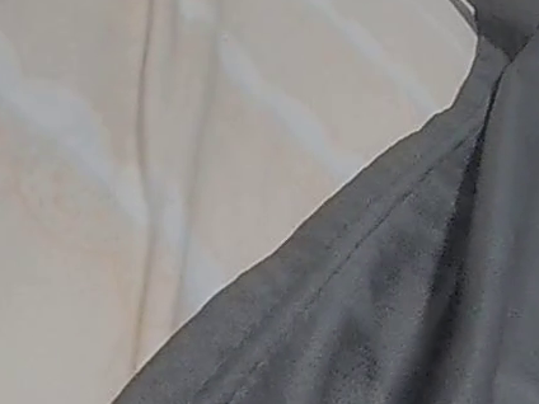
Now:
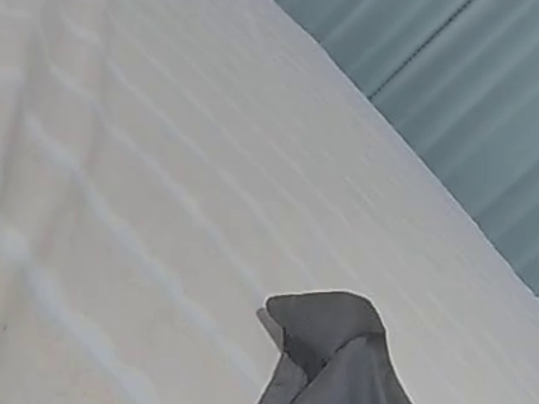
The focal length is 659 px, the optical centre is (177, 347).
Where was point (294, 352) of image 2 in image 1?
[491, 33]
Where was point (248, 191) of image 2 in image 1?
out of view
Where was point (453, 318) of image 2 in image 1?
out of view
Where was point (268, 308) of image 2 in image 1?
out of view
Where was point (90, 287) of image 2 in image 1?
out of view
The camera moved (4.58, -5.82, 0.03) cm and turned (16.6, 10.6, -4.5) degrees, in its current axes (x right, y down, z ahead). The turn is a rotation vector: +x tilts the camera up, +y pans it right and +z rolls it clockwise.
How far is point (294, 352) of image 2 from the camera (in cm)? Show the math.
Same point in image 1: (491, 33)
Lens distortion: too large to triangulate
Estimated depth ≈ 36.0 cm
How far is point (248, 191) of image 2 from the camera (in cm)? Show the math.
Same point in image 1: out of view, so can't triangulate
Estimated depth ≈ 47.2 cm
